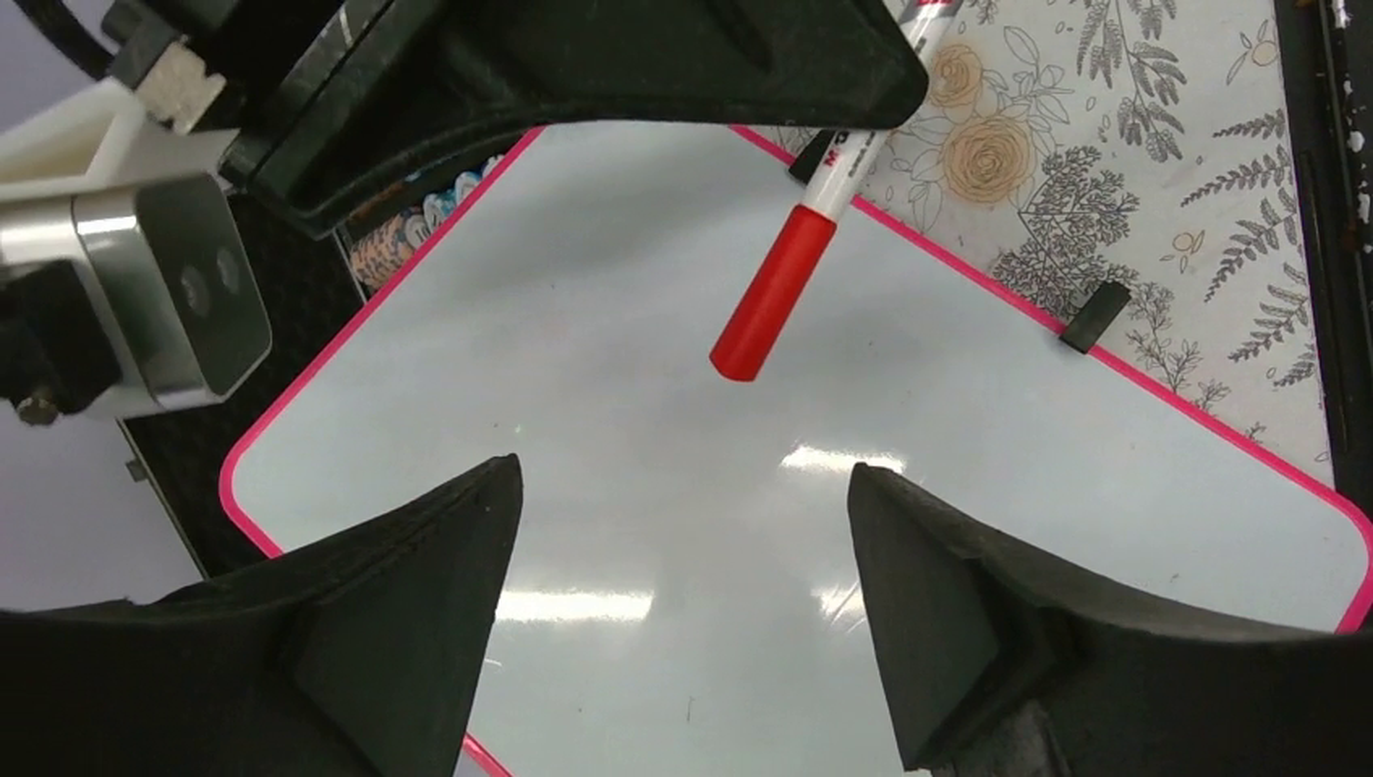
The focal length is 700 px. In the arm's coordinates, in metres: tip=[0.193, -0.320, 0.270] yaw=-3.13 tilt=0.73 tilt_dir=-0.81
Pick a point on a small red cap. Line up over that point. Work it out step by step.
Small red cap: pixel (755, 324)
Spot straight below the gripper: (926, 299)
Gap right in the picture ≈ 0.003 m
Gap up in the picture ≈ 0.029 m, after correcting for the viewing angle (in raw pixels, the point is below the landing spot)
Picture right, in the arm's axes = (cos(yaw), sin(yaw)) = (cos(-3.13), sin(-3.13)) = (-1.000, -0.012)
Picture up, in the arm's axes = (-sin(yaw), cos(yaw)) = (0.012, -1.000)
Move = gap right · picture right + gap up · picture up = 0.003 · (-1.000, -0.012) + 0.029 · (0.012, -1.000) = (-0.003, -0.029) m
Goal = tip + move = (0.193, -0.320) + (-0.003, -0.029) = (0.190, -0.349) m
Distance to move = √((-0.003)² + (-0.029)²) = 0.029 m
Already lined up (within 0.02 m)? 0.029 ≥ 0.02, so no
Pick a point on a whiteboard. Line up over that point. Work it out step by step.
Whiteboard: pixel (684, 664)
Spot straight below the gripper: (926, 299)
Gap right in the picture ≈ -0.051 m
Gap up in the picture ≈ -0.135 m
Picture right, in the arm's axes = (cos(yaw), sin(yaw)) = (cos(-3.13), sin(-3.13)) = (-1.000, -0.012)
Picture up, in the arm's axes = (-sin(yaw), cos(yaw)) = (0.012, -1.000)
Move = gap right · picture right + gap up · picture up = -0.051 · (-1.000, -0.012) + (-0.135) · (0.012, -1.000) = (0.049, 0.136) m
Goal = tip + move = (0.193, -0.320) + (0.049, 0.136) = (0.242, -0.184) m
Distance to move = √(0.049² + 0.136²) = 0.145 m
Already lined up (within 0.02 m)? 0.145 ≥ 0.02, so no
